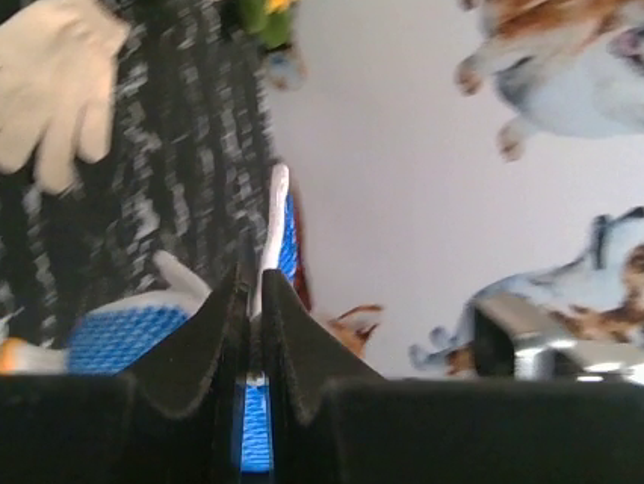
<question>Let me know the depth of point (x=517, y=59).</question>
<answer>72.8 centimetres, roughly.</answer>
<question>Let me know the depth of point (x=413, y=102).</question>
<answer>78.9 centimetres, roughly.</answer>
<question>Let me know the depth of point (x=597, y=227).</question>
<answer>68.4 centimetres, roughly.</answer>
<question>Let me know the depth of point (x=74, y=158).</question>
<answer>48.7 centimetres, roughly.</answer>
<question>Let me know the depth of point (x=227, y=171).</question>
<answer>69.4 centimetres, roughly.</answer>
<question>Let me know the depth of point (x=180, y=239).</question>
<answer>59.8 centimetres, roughly.</answer>
